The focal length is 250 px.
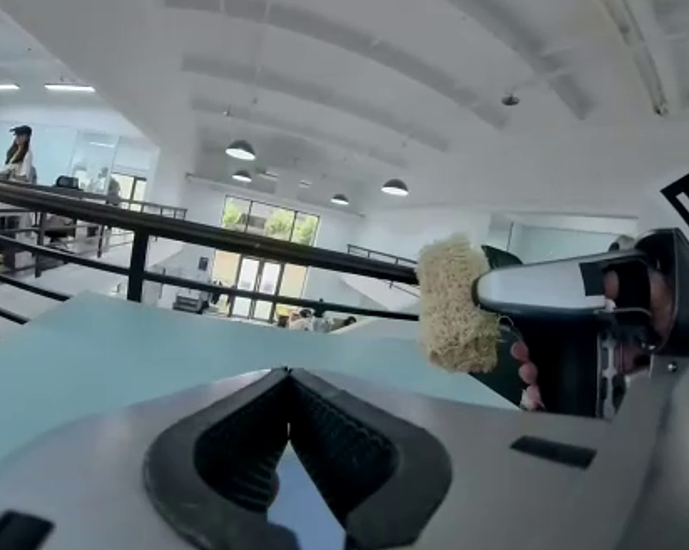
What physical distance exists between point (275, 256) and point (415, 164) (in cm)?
594.0

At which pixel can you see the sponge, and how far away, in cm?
[454,306], 16.5 cm

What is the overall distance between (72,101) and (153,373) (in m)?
6.18

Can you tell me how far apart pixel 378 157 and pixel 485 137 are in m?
2.47

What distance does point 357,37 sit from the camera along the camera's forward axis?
2.50 m

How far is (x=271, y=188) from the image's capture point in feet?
21.45

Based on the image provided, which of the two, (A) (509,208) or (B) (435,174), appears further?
(B) (435,174)

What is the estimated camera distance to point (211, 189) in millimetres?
5816

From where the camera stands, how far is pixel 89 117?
2704 mm

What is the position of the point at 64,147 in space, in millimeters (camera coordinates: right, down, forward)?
(-5335, -2394, 2593)

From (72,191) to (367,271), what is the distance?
139.18 inches

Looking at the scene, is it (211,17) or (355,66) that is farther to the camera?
(355,66)

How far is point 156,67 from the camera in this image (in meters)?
2.35

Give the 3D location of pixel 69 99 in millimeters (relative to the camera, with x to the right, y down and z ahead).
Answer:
(-5141, -3348, 2275)

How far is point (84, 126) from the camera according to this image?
2761mm

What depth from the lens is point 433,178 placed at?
18.115 feet

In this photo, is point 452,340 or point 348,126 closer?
point 452,340

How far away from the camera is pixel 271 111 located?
172.56 inches
